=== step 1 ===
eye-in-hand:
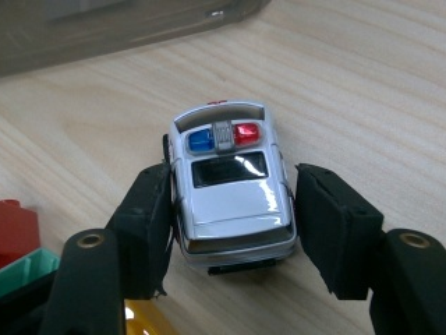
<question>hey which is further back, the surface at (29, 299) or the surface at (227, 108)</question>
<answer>the surface at (227, 108)</answer>
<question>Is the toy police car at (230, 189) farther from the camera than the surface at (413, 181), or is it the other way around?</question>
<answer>the surface at (413, 181)</answer>
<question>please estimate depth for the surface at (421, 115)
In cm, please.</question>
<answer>13.1 centimeters</answer>
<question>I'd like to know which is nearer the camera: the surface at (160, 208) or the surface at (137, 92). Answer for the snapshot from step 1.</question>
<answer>the surface at (160, 208)</answer>
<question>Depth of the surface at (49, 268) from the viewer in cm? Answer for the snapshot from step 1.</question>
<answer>10.2 centimeters</answer>
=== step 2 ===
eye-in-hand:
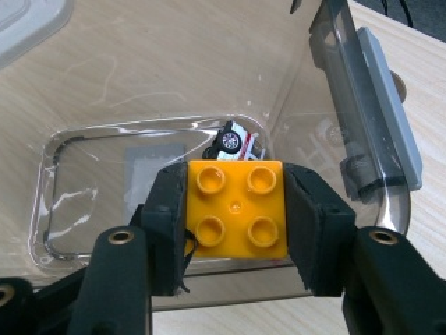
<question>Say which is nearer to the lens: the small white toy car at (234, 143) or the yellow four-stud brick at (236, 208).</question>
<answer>the yellow four-stud brick</answer>
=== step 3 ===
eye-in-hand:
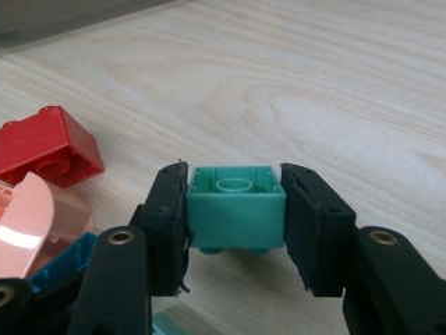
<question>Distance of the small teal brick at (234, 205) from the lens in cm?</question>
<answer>8.6 centimeters</answer>
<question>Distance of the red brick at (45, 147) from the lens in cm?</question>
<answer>11.0 centimeters</answer>
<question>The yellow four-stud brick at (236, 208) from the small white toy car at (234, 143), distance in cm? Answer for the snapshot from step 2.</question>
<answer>11.8 centimeters</answer>
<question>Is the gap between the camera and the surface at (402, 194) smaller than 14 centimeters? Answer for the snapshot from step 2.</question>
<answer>yes</answer>
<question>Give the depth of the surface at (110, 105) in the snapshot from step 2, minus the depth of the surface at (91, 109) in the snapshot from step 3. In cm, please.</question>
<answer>12.2 centimeters</answer>
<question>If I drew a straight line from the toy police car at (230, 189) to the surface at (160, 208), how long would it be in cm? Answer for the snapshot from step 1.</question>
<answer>2.0 centimeters</answer>
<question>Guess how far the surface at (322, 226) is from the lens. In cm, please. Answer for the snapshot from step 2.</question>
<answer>7.1 centimeters</answer>
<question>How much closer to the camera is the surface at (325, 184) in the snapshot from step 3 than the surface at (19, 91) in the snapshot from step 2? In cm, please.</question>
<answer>19.5 centimeters</answer>
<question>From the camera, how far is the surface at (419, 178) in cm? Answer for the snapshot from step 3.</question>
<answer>13.0 centimeters</answer>
